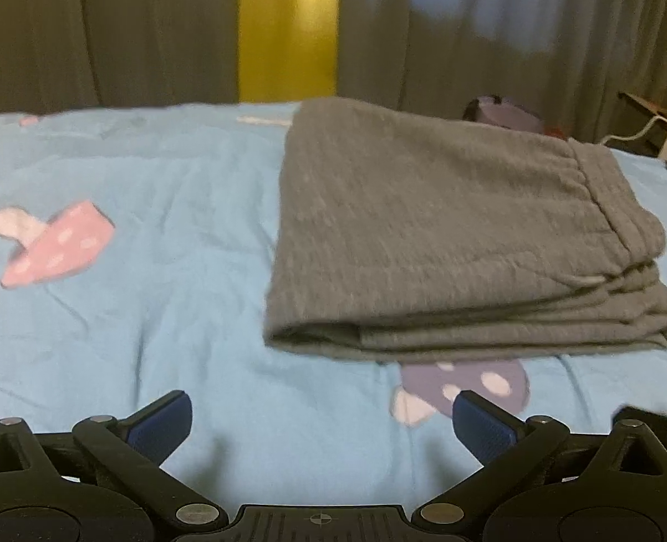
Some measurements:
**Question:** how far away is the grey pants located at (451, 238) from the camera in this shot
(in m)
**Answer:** 0.256 metres

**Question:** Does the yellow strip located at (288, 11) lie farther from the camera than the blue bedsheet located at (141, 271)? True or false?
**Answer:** True

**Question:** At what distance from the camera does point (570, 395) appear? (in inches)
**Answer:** 9.0 inches

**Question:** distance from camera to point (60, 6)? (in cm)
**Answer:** 71.2 centimetres

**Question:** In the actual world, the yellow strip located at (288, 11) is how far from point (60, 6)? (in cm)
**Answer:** 58.9 centimetres

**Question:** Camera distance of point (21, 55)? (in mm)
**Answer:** 770 millimetres

